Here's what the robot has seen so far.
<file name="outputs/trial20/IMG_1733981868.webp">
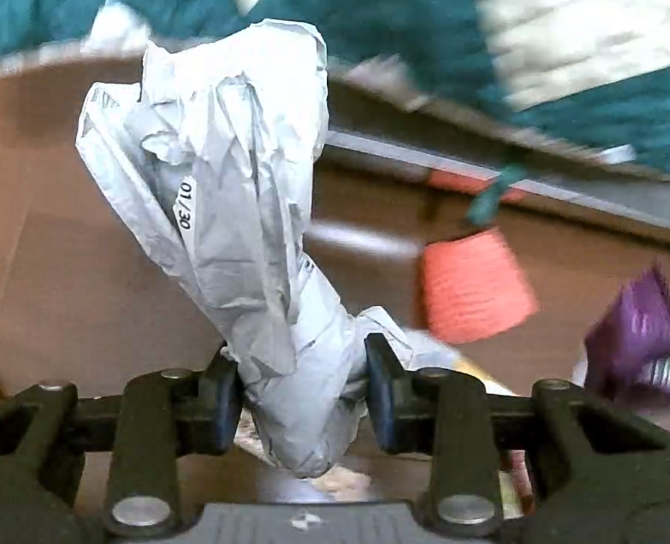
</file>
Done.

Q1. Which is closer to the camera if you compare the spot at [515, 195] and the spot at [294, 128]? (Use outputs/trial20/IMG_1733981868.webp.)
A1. the spot at [294, 128]

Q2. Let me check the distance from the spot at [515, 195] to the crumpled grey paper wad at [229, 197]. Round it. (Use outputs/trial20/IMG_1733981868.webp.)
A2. 13 inches

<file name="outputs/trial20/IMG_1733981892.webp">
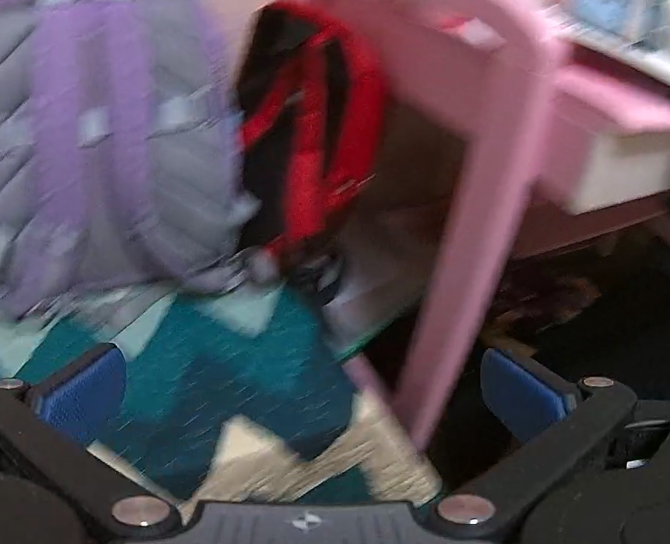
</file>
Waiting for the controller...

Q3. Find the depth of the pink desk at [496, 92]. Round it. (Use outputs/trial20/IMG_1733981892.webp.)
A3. 18 inches

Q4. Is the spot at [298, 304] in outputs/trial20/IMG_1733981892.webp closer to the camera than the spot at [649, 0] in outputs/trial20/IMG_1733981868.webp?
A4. no

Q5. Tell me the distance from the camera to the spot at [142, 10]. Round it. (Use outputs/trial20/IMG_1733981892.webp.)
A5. 23 inches

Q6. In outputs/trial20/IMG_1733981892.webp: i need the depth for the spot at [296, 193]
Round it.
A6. 26 inches

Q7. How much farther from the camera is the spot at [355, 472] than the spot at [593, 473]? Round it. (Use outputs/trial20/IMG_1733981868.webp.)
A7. 14 inches

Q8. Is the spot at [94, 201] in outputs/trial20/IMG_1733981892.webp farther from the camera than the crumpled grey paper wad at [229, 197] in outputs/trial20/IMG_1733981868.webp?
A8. yes

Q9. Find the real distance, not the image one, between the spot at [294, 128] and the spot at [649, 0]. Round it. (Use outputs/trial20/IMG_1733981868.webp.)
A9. 6 inches

